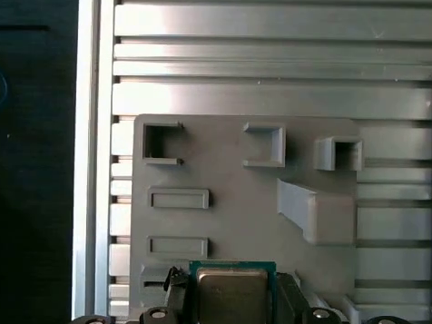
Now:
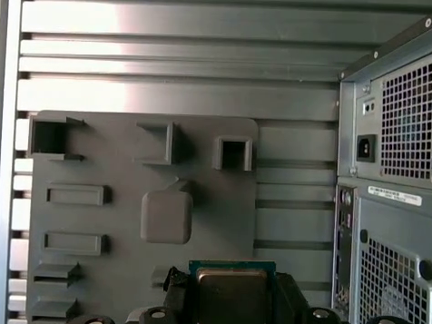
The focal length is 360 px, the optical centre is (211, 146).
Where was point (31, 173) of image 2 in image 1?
[130, 178]
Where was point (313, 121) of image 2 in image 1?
[409, 120]
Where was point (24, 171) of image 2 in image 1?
[122, 176]
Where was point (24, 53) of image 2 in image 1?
[117, 56]
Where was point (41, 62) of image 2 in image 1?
[135, 65]
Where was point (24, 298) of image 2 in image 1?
[125, 303]
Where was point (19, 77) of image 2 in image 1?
[113, 81]
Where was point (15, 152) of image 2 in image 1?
[112, 156]
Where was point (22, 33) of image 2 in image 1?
[115, 37]
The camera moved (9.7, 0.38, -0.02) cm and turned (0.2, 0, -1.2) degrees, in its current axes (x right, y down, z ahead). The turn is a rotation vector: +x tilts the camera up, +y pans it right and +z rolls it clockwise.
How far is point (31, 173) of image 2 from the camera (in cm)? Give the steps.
Same point in image 1: (130, 178)
Lens distortion: small
Without the rotation = (130, 178) rotated by (-0.2, 0, 1.2) degrees = (129, 178)
Parallax in x = 129 - 31 = 98 px
Pixels from centre = 129 - 211 = -82 px
Depth = (focal length · move right - pixels from centre · move ahead) / parallax = (360 · 9.7 - (-82) · (-0.02)) / 98 = (3492 - 1.64) / 98 = 3490.36 / 98 = 35.6 cm
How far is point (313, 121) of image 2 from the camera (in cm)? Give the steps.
Same point in image 1: (409, 120)
Lens distortion: small
Without the rotation = (409, 120) rotated by (-0.2, 0, 1.2) degrees = (409, 125)
Parallax in x = 409 - 313 = 96 px
Pixels from centre = 409 - 211 = 198 px
Depth = (focal length · move right - pixels from centre · move ahead) / parallax = (360 · 9.7 - 198 · (-0.02)) / 96 = (3492 - (-3.96)) / 96 = 3495.96 / 96 = 36.4 cm
